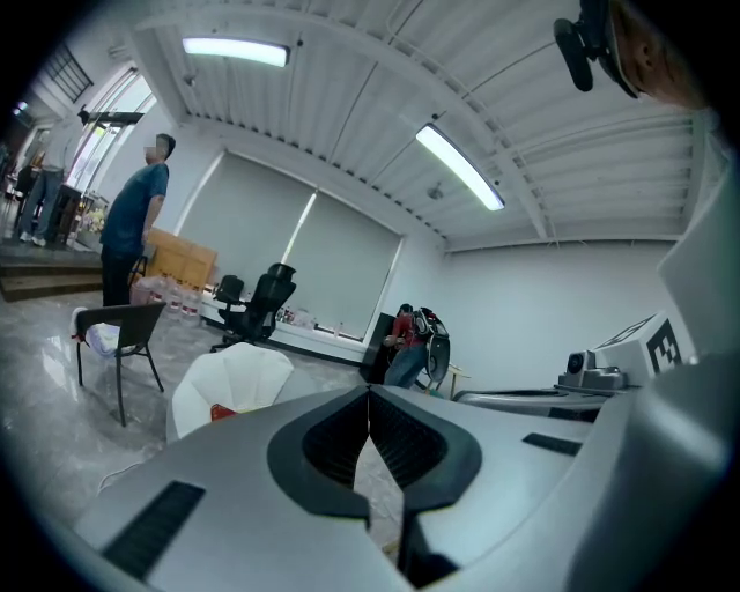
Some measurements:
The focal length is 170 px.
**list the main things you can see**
Gripper jaws, a few people, chairs, ceiling lights, window blinds and some bottled water packs.

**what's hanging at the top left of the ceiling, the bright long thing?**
a fluorescent light

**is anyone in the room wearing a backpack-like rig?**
yes, one person is

**Please tell me the depth of the point at <223, 411> as seen from the camera. Measure in feet.**
I'd estimate 2.0 feet.

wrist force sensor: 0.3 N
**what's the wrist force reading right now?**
The wrist force sensor reads 0.3 N.

